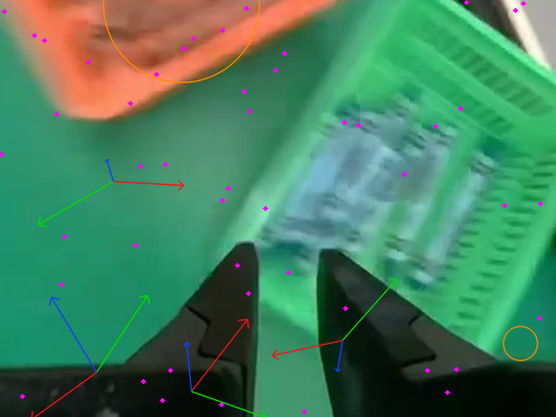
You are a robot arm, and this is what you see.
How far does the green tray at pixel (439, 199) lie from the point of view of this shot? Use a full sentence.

The distance from the camera to the green tray at pixel (439, 199) is 26.1cm.

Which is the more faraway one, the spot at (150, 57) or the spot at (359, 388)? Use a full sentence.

From the camera's viewpoint, the farther of the spot at (150, 57) and the spot at (359, 388) is the spot at (150, 57).

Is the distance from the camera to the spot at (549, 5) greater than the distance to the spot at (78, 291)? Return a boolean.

True

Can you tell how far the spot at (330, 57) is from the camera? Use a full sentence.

From where the picture was taken, the spot at (330, 57) is about 27.1cm away.

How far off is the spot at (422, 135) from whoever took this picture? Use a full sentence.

The camera is separated from the spot at (422, 135) by 26.1cm.

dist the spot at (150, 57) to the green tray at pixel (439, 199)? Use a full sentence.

A straight line from the spot at (150, 57) to the green tray at pixel (439, 199) would be 16.3cm long.

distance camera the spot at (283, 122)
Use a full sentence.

The image puts the spot at (283, 122) at a depth of 26.3cm.

